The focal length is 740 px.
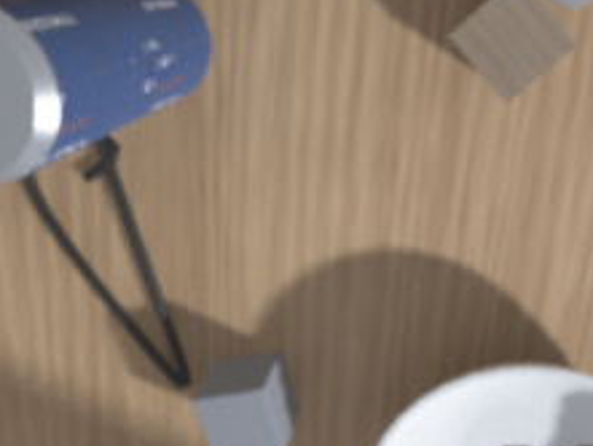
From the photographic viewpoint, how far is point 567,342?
344 millimetres

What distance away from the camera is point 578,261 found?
1.080ft

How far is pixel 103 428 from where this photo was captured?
0.422 meters

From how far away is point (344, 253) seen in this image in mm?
355

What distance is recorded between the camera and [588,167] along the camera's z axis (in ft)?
1.028

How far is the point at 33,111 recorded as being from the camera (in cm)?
21.5

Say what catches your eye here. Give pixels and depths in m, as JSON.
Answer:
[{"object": "bowl", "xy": [465, 441], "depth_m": 0.372}, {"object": "cube", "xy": [248, 407], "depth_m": 0.354}, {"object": "block", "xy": [511, 36], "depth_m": 0.270}, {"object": "can", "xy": [30, 71], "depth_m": 0.212}]
